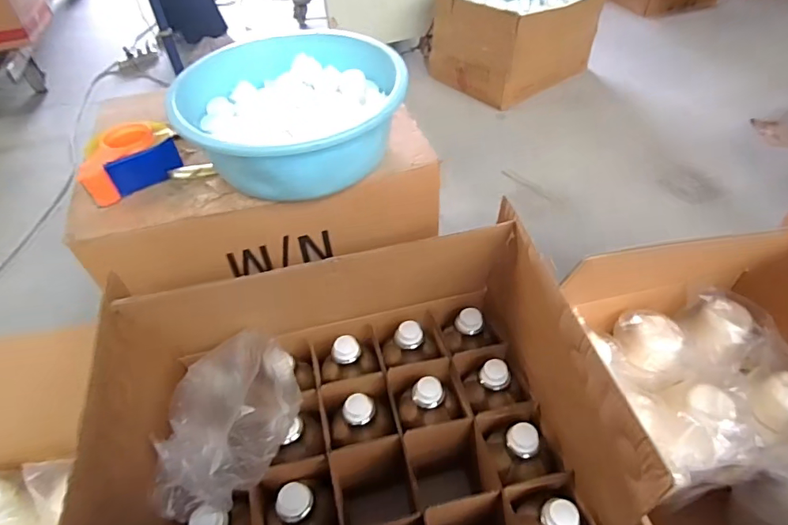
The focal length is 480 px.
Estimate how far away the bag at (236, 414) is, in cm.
67.2
